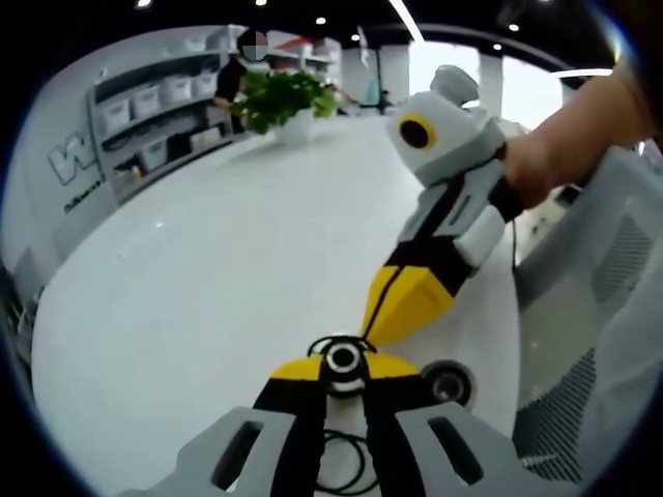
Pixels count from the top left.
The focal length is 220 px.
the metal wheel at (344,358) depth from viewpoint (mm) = 117
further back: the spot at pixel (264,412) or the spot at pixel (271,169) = spot at pixel (271,169)
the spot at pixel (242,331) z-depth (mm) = 162
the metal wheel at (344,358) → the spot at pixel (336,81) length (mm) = 4542
